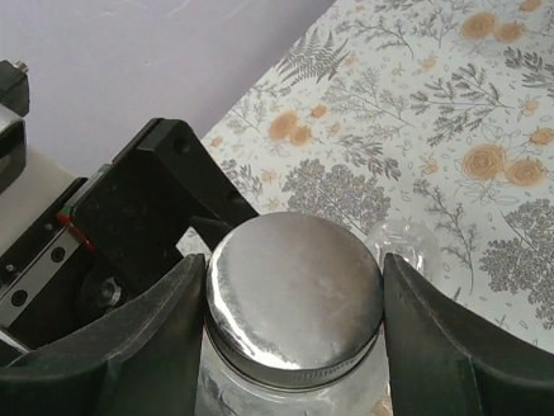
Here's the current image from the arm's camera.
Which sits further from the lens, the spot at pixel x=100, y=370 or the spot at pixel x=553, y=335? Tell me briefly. the spot at pixel x=553, y=335
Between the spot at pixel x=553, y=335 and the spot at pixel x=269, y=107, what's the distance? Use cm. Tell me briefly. ~46.3 cm
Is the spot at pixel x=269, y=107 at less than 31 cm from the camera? no
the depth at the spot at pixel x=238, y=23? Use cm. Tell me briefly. It's 71.7 cm away.
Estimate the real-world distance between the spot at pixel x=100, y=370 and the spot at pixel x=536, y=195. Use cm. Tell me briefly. ~43.0 cm
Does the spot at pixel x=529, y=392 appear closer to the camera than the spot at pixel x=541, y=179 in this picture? yes
